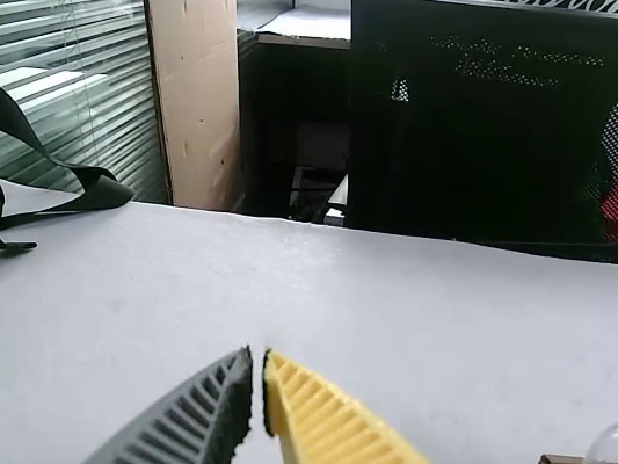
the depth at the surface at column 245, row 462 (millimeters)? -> 278 mm
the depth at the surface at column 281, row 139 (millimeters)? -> 2000 mm
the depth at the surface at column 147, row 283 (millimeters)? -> 415 mm
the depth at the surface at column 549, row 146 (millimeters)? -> 563 mm
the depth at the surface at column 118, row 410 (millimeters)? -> 303 mm
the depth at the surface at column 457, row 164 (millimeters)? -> 597 mm
